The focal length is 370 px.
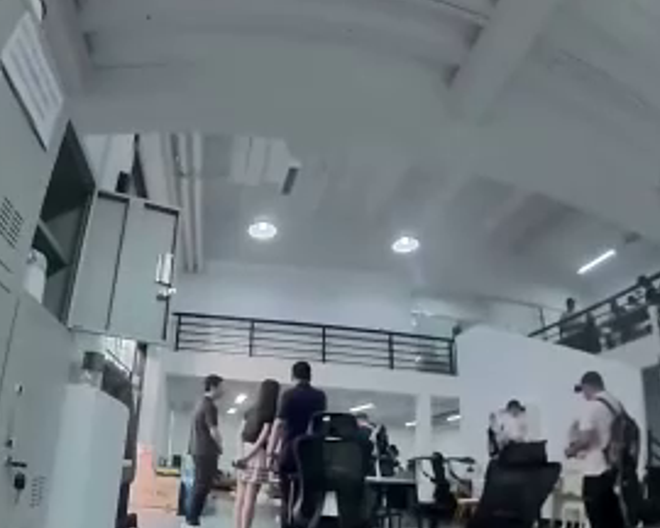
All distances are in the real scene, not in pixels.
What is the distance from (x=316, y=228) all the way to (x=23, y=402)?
5490 mm

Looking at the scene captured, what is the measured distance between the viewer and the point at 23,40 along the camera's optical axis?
46.6cm

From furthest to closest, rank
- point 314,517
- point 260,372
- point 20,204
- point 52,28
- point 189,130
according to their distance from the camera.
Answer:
point 260,372 → point 314,517 → point 189,130 → point 52,28 → point 20,204

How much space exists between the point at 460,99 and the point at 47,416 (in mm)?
2247

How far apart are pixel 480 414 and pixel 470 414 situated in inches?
5.80

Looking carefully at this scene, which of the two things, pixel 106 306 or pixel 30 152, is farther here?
pixel 106 306

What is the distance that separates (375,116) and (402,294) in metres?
4.69

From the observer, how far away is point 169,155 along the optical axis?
466.2cm

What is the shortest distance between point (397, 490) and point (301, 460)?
5.633 feet

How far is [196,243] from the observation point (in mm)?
5775

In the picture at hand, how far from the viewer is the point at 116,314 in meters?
0.78

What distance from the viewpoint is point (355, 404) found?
5.62 m

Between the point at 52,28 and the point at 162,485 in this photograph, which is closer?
the point at 52,28

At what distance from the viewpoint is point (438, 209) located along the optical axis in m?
5.62

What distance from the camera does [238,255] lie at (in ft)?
19.59

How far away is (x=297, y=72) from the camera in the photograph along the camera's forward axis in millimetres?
1883

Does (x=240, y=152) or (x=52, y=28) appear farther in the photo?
(x=240, y=152)

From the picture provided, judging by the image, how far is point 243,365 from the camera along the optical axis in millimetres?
5297

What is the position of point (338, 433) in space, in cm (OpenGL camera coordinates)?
(11.7, -112.6, -243.4)

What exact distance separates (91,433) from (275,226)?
205.53 inches

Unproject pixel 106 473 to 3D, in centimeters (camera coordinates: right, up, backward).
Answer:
(-60.5, -59.6, -80.3)

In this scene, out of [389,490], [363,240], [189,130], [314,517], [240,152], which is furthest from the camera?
[363,240]

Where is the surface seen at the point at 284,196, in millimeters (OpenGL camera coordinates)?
(-604, 960, -5472)
